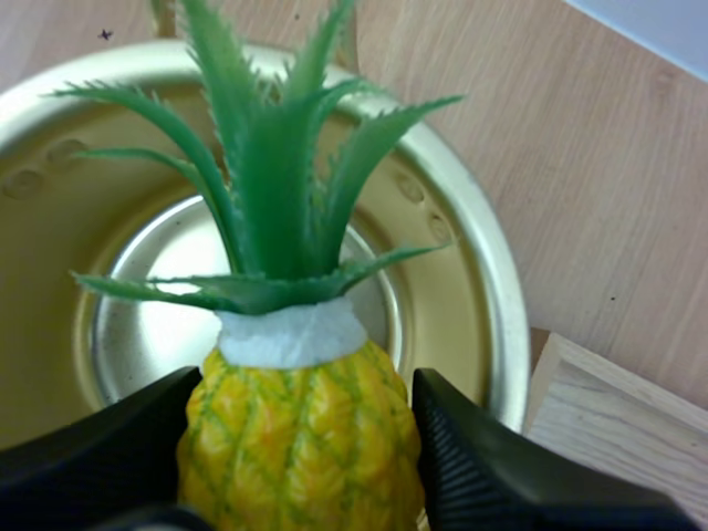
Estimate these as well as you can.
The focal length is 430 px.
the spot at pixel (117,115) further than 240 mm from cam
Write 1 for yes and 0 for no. 0
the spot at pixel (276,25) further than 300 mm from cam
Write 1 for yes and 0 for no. 0
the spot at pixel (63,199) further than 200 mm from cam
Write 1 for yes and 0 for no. 0
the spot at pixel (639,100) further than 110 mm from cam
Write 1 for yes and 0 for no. 1
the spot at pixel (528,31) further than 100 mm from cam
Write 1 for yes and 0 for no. 1
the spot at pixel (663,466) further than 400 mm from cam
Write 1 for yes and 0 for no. 0
